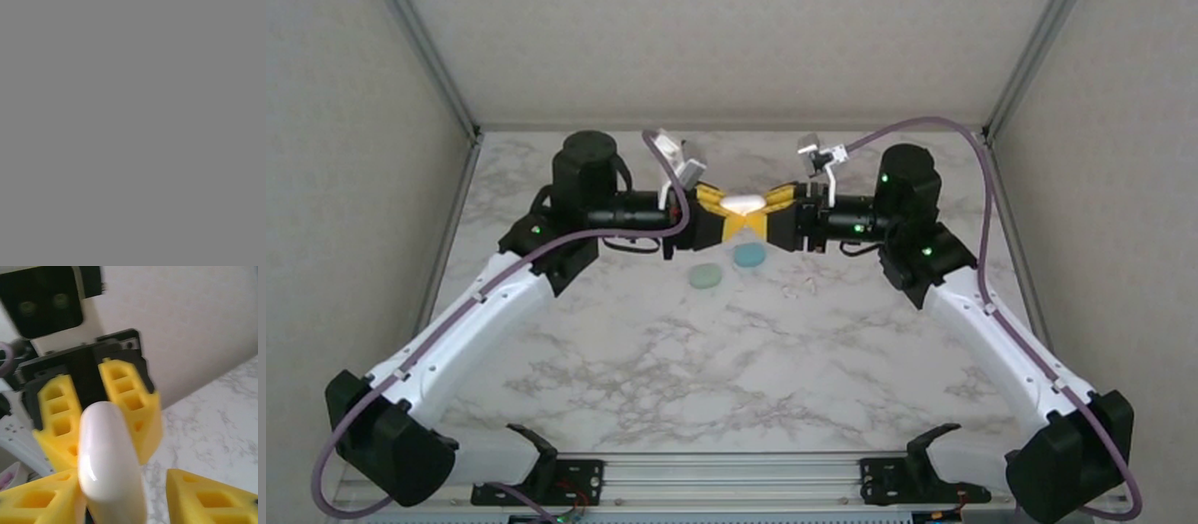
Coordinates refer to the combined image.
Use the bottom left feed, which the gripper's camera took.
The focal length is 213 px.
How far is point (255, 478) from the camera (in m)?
0.416
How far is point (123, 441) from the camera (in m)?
0.080
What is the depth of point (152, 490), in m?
0.519
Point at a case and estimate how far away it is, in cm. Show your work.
Location: (107, 460)
Endpoints: (78, 468), (138, 460)
Apparent span = √((138 − 78)² + (468 − 460)²) = 61 px
True span ≈ 2.1 cm
Depth = focal length × true span / apparent span = 213 × 2.1 / 61 = 7.3 cm
